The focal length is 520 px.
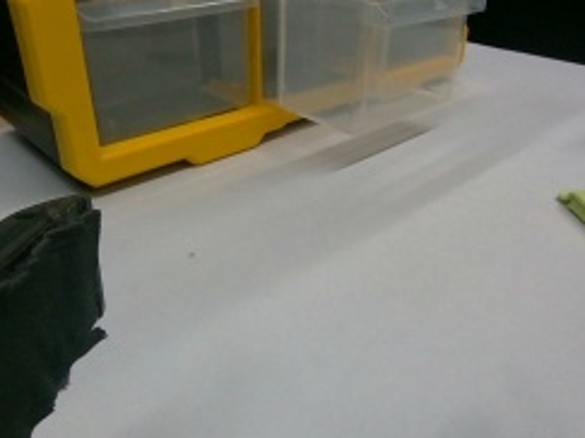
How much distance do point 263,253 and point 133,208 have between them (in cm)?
8.5

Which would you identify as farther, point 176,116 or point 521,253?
point 176,116

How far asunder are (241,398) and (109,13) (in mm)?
201

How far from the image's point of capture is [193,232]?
0.897ft

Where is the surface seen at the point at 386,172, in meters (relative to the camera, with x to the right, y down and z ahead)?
(0.061, -0.031, 0.336)

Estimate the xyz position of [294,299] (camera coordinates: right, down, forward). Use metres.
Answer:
(0.001, 0.035, 0.229)

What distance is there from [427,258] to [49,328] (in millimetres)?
205

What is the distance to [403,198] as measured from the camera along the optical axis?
30.6 centimetres

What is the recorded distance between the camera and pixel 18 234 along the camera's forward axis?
0.077 m

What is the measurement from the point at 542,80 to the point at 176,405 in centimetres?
49.1

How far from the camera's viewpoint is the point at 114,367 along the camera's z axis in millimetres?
196

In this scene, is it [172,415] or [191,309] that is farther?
[191,309]

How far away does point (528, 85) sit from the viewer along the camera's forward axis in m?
0.501

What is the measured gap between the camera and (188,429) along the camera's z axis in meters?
0.174

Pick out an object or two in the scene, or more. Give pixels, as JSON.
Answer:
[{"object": "clear drawer", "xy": [364, 42]}]

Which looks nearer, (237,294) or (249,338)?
(249,338)

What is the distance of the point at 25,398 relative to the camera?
0.072 metres

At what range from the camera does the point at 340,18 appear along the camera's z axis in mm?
292
